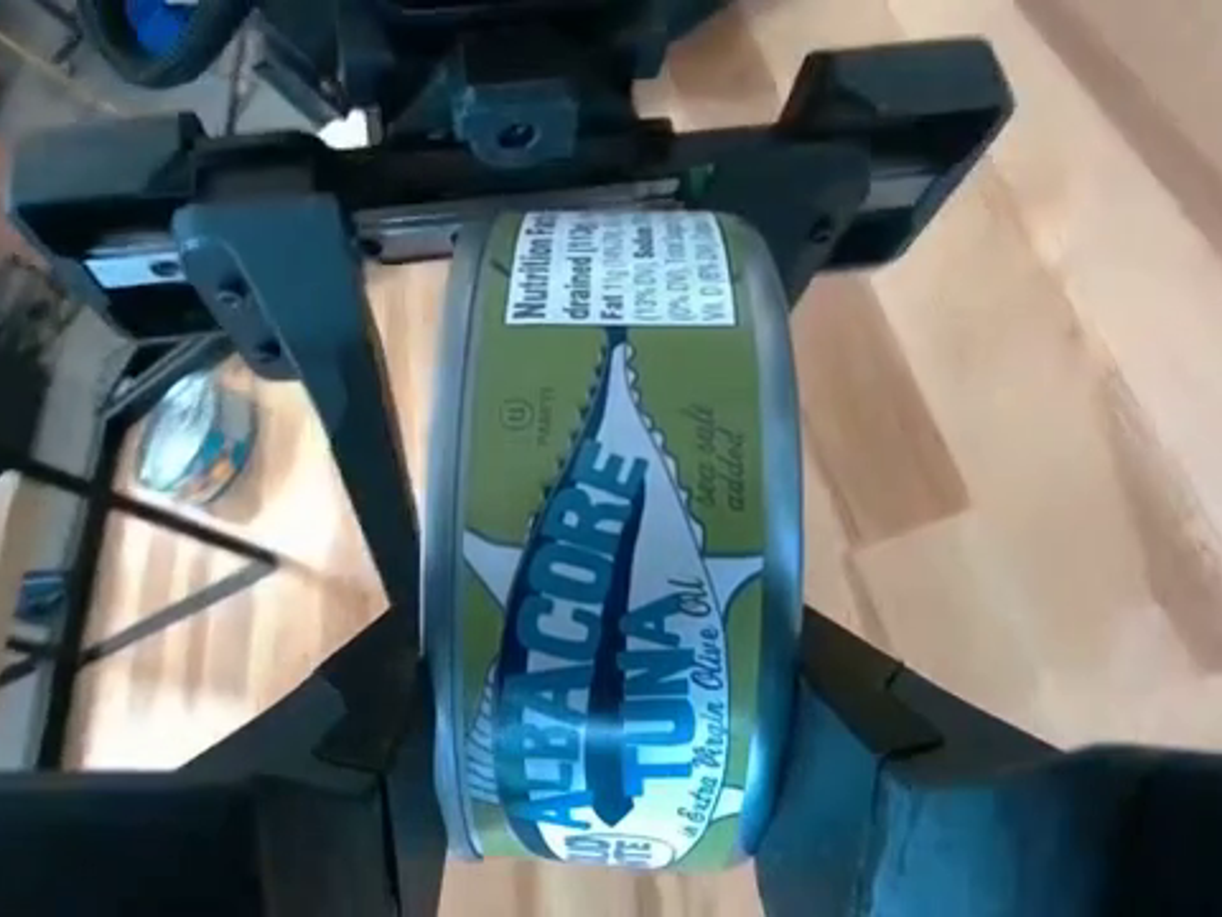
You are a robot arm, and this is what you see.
Hey, how wide's the green-labelled tuna tin located at (614, 513)? Report lengths in cm.
3.5 centimetres
longest dimension the green-labelled tuna tin located at (614, 513)
[A] 7.0 centimetres
[B] 4.6 centimetres
A
